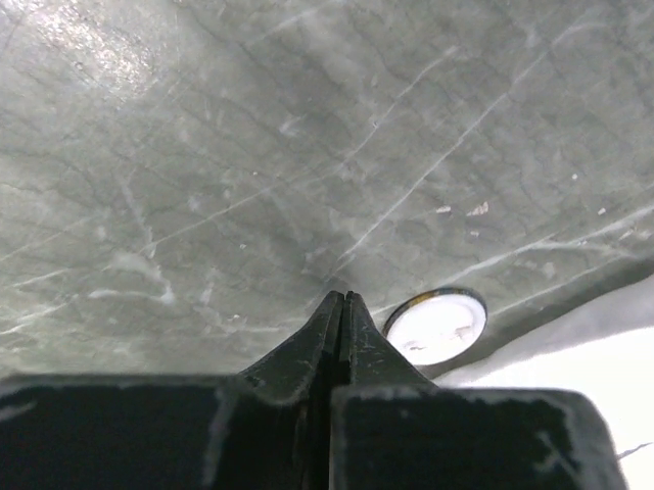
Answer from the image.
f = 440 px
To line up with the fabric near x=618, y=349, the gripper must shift right.
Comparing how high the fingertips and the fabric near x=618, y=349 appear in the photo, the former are higher.
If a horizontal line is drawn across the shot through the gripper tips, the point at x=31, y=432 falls below it.
